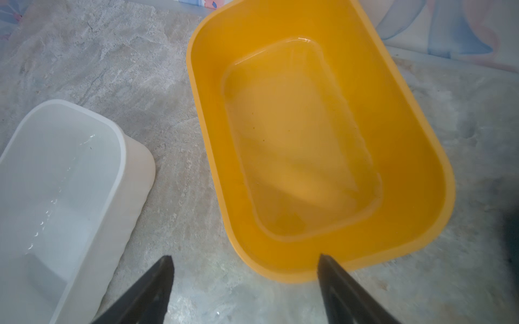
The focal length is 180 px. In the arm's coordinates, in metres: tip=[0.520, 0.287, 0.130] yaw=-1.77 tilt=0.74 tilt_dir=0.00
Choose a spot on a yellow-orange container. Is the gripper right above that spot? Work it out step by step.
Yellow-orange container: pixel (421, 157)
Spot straight below the gripper: (260, 241)
Error right in the picture ≈ 0.126 m
Error up in the picture ≈ 0.061 m
Picture right, in the arm's axes = (cos(yaw), sin(yaw)) = (cos(-1.77), sin(-1.77)) = (-0.198, -0.980)
Picture up, in the arm's axes = (-sin(yaw), cos(yaw)) = (0.980, -0.198)
Move = error right × picture right + error up × picture up = 0.126 × (-0.198, -0.980) + 0.061 × (0.980, -0.198) = (0.035, -0.136) m
Target = tip + move = (0.520, 0.287) + (0.035, -0.136) = (0.555, 0.151) m
Distance to move = √(0.035² + (-0.136)²) = 0.140 m
Lined up (within 0.02 m)? 0.140 ≥ 0.02, so no
